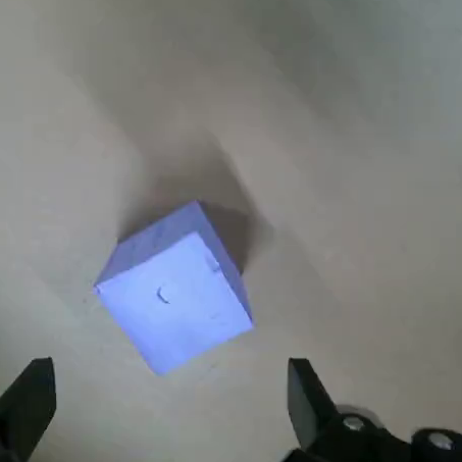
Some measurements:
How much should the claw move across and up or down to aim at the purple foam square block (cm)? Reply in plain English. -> Needs 0 centimetres left and 2 centimetres up to point at the purple foam square block.
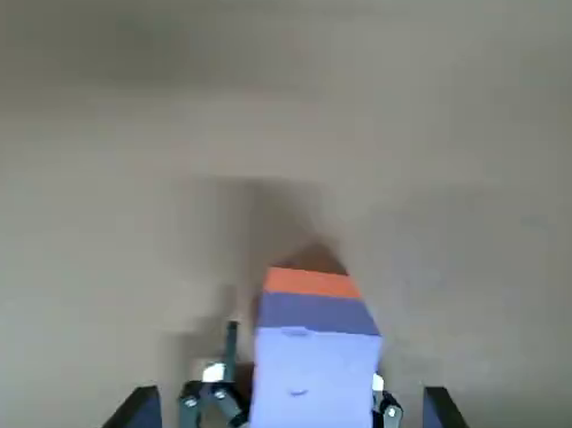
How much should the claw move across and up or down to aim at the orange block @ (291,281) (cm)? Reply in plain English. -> Needs 1 centimetre left and 1 centimetre up to point at the orange block @ (291,281).
